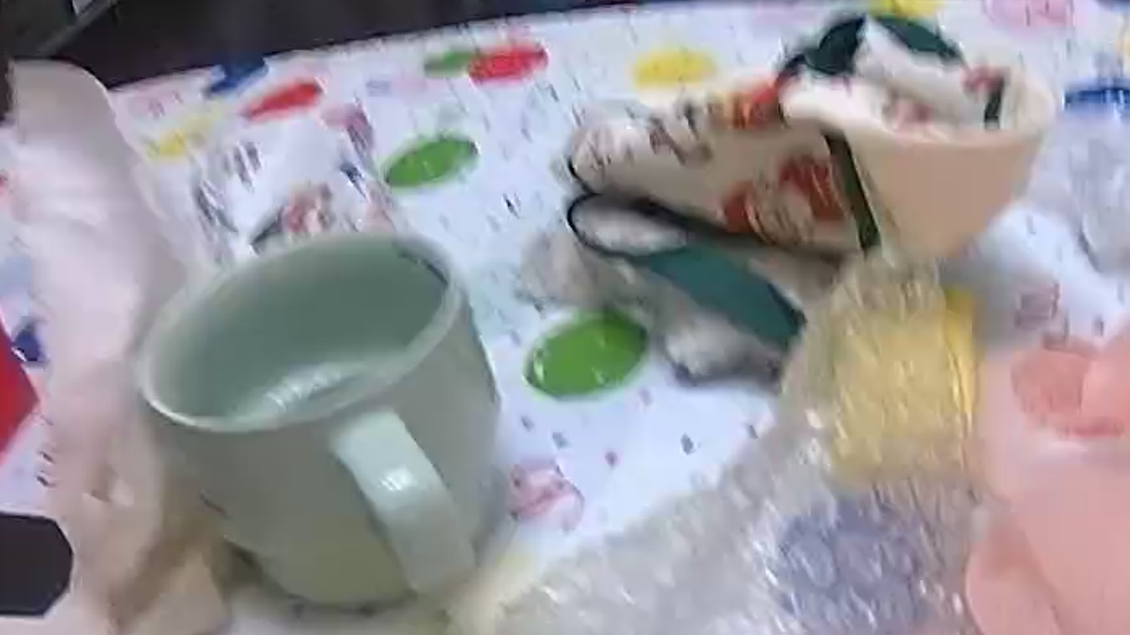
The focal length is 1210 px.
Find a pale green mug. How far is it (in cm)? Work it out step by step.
Location: (348, 490)
Edge pixels: (185, 476), (493, 374)
Size in the image = √((493 - 185)² + (476 - 374)²) = 324 px
Real size ≈ 8.0 cm
Distance from the camera = focal length · real size / size in the image = 1210 · 8.0 / 324 = 29.9 cm
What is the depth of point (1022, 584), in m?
0.201
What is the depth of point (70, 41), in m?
3.206
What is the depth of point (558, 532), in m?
0.326
